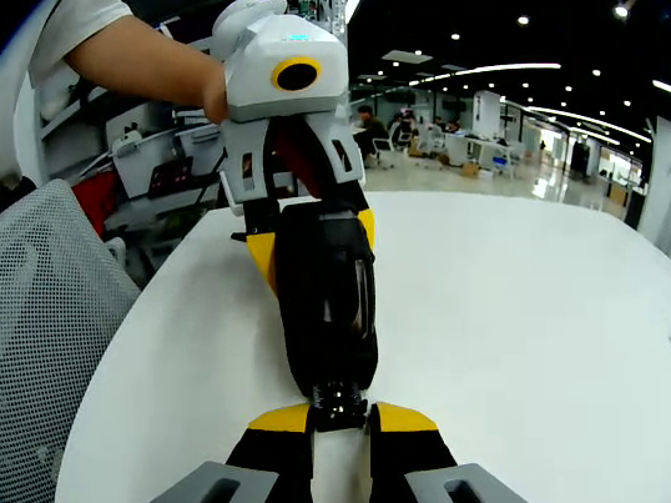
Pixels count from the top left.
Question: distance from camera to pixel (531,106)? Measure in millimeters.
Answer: 3864 millimeters

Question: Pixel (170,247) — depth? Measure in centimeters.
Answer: 121.3 centimeters

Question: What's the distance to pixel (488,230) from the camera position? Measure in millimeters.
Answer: 333 millimeters

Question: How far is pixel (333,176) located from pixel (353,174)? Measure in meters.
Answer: 0.015 meters

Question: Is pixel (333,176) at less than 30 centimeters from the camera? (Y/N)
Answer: Y

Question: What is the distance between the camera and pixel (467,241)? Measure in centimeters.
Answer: 30.1 centimeters

